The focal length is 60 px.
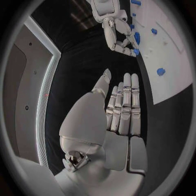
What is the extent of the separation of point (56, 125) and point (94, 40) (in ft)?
5.394

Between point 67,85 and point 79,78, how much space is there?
273mm

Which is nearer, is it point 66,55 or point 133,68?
point 133,68

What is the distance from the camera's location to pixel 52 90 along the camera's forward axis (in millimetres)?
1044

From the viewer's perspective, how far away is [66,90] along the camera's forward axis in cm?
88.4

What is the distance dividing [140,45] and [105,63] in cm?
65.1

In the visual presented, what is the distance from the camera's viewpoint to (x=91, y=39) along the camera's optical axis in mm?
1118

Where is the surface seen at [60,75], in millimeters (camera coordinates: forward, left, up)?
(1075, 882, 423)

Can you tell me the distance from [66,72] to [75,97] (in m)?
0.589

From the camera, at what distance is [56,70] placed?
4.024 ft

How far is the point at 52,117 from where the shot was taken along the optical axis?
0.843 m

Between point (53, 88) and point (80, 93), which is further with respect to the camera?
point (53, 88)

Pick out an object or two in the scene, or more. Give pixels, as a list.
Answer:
- task board (171, 73)

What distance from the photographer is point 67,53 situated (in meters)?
1.286

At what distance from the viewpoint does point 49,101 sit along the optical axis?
990 mm

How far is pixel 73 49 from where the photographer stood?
1230 millimetres

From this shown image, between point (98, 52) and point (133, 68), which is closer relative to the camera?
point (133, 68)

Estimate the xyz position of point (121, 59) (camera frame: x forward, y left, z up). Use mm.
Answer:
(711, -344, 459)
